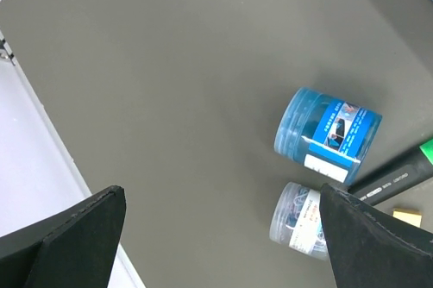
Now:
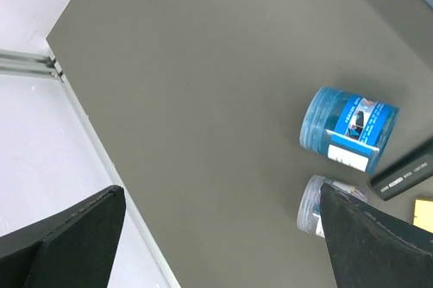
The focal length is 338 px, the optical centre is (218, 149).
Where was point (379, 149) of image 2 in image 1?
[360, 161]
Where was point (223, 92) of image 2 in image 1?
[192, 86]
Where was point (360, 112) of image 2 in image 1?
[341, 120]
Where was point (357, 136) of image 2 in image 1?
[337, 147]
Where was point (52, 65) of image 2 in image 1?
[1, 46]
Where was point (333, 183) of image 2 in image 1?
[312, 190]
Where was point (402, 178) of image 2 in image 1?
[381, 188]
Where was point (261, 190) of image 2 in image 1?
[232, 193]
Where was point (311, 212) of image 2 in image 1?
[285, 223]
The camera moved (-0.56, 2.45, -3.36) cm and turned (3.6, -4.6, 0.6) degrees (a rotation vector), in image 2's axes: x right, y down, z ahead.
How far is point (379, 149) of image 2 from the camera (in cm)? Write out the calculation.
Match in image 1: (360, 161)
Lens distortion: small
Without the rotation = (360, 161) rotated by (-3.6, 4.6, -0.6) degrees = (394, 182)
Disparity in y = 182 − 149 = 33 px
Pixels from centre = 182 − 149 = 33 px
Depth = (focal length × move down − pixels from centre × move ahead) / disparity = (338 × 2.45 − 33 × (-3.36)) / 33 = (828.1 − (-110.88)) / 33 = 938.98 / 33 = 28.5 cm
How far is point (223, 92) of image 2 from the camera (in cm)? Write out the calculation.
Match in image 1: (192, 86)
Lens distortion: small
Without the rotation = (192, 86) rotated by (-3.6, 4.6, -0.6) degrees = (219, 108)
Disparity in y = 108 − 92 = 16 px
Pixels from centre = 108 − 149 = -41 px
Depth = (focal length × move down − pixels from centre × move ahead) / disparity = (338 × 2.45 − (-41) × (-3.36)) / 16 = (828.1 − 137.76) / 16 = 690.34 / 16 = 43.1 cm
